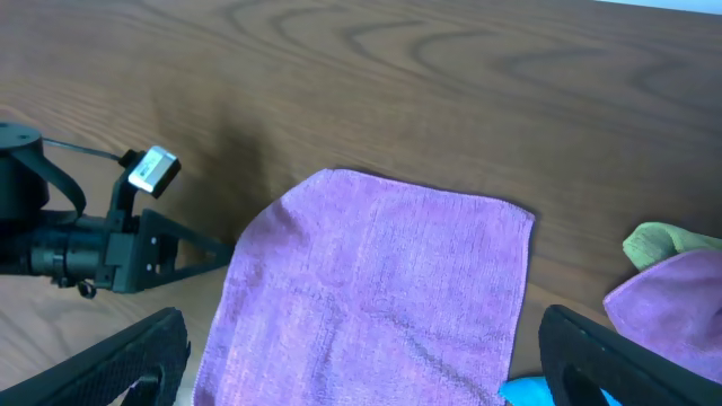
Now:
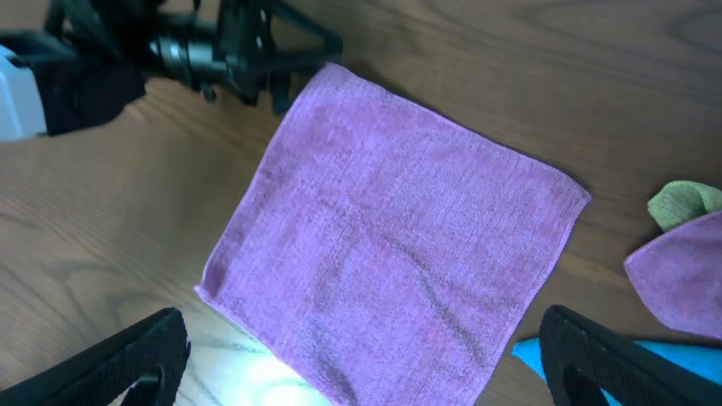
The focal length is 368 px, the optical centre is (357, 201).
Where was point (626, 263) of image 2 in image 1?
[605, 302]
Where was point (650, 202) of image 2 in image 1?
[625, 242]
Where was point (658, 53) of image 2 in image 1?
[624, 102]
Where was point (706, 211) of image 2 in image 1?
[677, 251]
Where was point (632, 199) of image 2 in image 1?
[608, 239]
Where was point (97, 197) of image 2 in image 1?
hidden
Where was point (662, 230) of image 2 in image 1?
[638, 270]
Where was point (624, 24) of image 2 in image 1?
[592, 75]
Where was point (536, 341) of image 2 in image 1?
[522, 381]
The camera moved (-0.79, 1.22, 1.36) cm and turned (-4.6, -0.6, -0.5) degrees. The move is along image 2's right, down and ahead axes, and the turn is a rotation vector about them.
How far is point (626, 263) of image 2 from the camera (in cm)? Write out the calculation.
Same point in image 1: (605, 302)
Lens distortion: small
Corrected for the turn = (605, 302) rotated by (4.6, 0.6, 0.5) degrees = (605, 274)
Disparity in x = 605 - 626 = -21 px
Pixels from centre = 605 - 357 = 248 px
Depth = (focal length × move right - pixels from centre × move ahead) / disparity = (368 × (-0.79) - 248 × 1.36) / (-21) = (-290.72 - 337.28) / (-21) = -628 / (-21) = 29.9 cm
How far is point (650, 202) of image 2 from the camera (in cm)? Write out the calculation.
Same point in image 1: (625, 242)
Lens distortion: small
Corrected for the turn = (625, 242) rotated by (4.6, 0.6, 0.5) degrees = (629, 215)
Disparity in x = 629 - 650 = -21 px
Pixels from centre = 629 - 357 = 272 px
Depth = (focal length × move right - pixels from centre × move ahead) / disparity = (368 × (-0.79) - 272 × 1.36) / (-21) = (-290.72 - 369.92) / (-21) = -660.64 / (-21) = 31.5 cm
